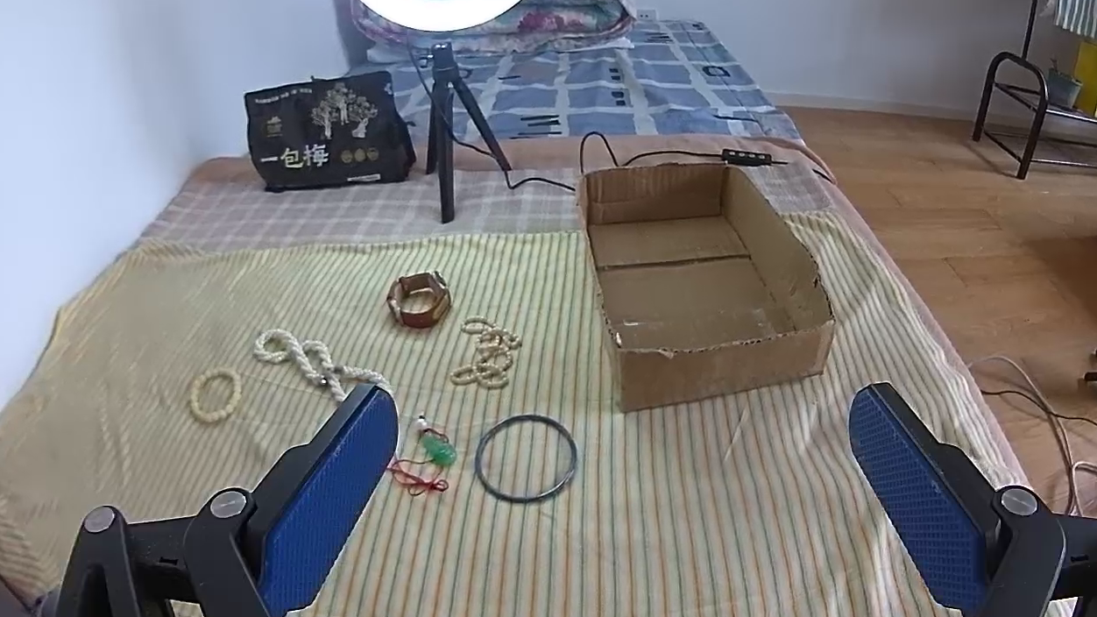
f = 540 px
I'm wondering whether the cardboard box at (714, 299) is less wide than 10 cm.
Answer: No.
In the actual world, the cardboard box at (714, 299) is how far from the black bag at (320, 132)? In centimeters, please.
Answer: Around 53.6 cm.
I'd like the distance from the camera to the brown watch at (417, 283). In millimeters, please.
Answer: Around 473 mm.
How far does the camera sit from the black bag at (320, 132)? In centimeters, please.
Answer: Around 62.1 cm.
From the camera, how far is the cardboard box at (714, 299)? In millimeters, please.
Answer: Around 466 mm.
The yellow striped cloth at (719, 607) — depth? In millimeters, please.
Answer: Around 245 mm.
